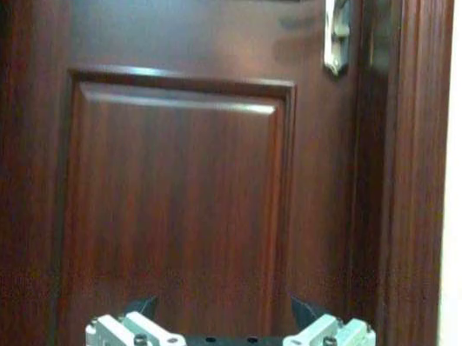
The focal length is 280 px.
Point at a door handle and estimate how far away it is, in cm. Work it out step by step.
Position in the image: (331, 56)
Opposite edges: (325, 37), (349, 38)
Apparent span = √((349 - 325)² + (38 - 37)²) = 24 px
True span ≈ 4.3 cm
Depth = focal length × true span / apparent span = 280 × 4.3 / 24 = 50.2 cm
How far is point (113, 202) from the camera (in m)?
0.556
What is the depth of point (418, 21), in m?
0.418
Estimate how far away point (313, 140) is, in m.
0.537
